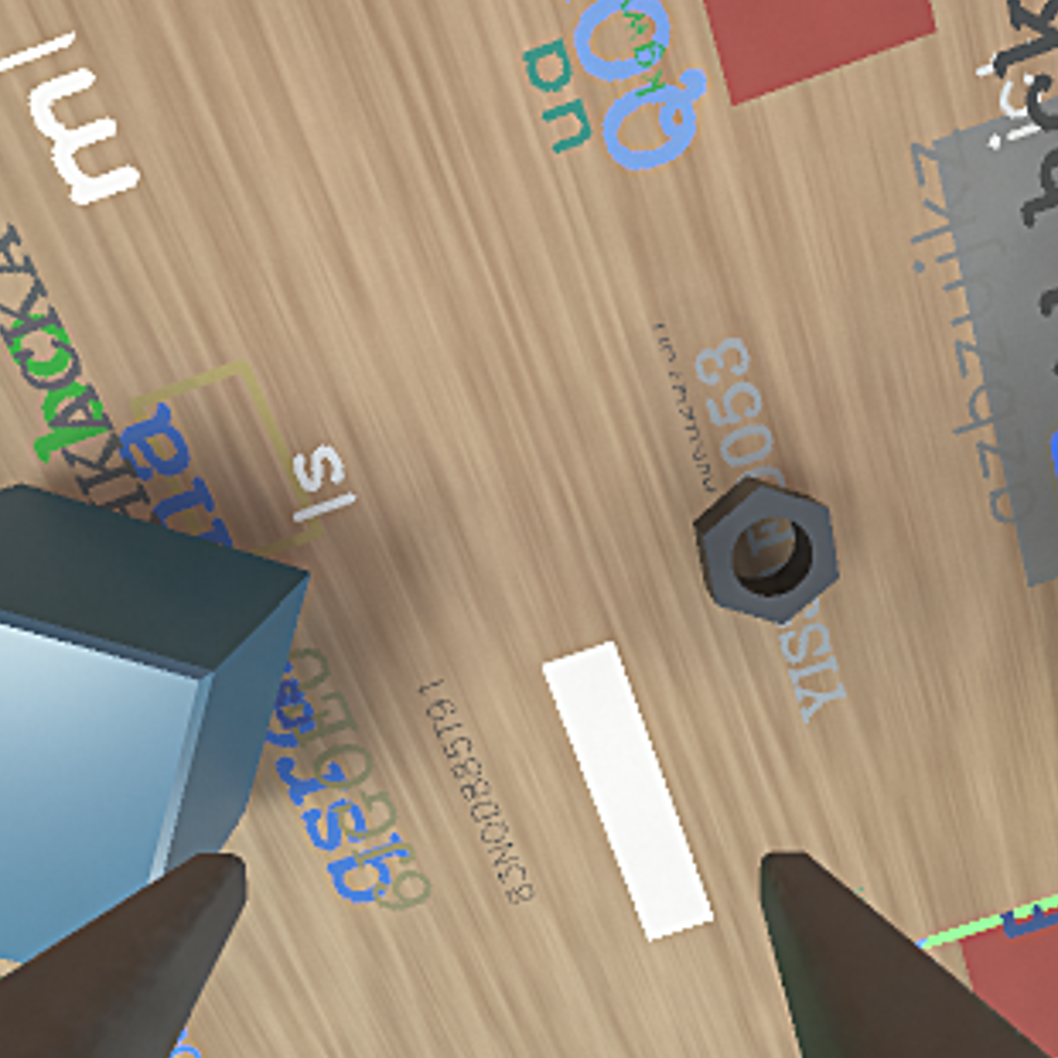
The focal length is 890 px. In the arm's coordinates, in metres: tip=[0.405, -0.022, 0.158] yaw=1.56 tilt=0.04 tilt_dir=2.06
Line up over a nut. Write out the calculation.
Nut: pixel (793, 575)
Spot straight below the gripper: (521, 662)
Error right in the image ≈ 0.058 m
Error up in the image ≈ 0.023 m
Image right, in the arm's axes = (cos(yaw), sin(yaw)) = (cos(1.56), sin(1.56)) = (0.011, 1.000)
Image up, in the arm's axes = (-sin(yaw), cos(yaw)) = (-1.000, 0.011)
Move = error right × image right + error up × image up = 0.058 × (0.011, 1.000) + 0.023 × (-1.000, 0.011) = (-0.022, 0.058) m
New position = tip + move = (0.405, -0.022) + (-0.022, 0.058) = (0.383, 0.036) m
Length of the move = √((-0.022)² + 0.058²) = 0.062 m
Already lined up (within 0.02 m)? 0.062 ≥ 0.02, so no
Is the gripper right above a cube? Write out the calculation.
Cube: pixel (11, 718)
Spot straight below the gripper: (521, 662)
Error right in the image ≈ -0.073 m
Error up in the image ≈ 0.015 m, after correcting for the viewing angle (in raw pixels, the point is below the landing spot)
Image right, in the arm's axes = (cos(yaw), sin(yaw)) = (cos(1.56), sin(1.56)) = (0.011, 1.000)
Image up, in the arm's axes = (-sin(yaw), cos(yaw)) = (-1.000, 0.011)
Move = error right × image right + error up × image up = -0.073 × (0.011, 1.000) + 0.015 × (-1.000, 0.011) = (-0.016, -0.073) m
New position = tip + move = (0.405, -0.022) + (-0.016, -0.073) = (0.389, -0.095) m
Length of the move = √((-0.016)² + (-0.073)²) = 0.075 m
Lined up (within 0.02 m)? 0.075 ≥ 0.02, so no
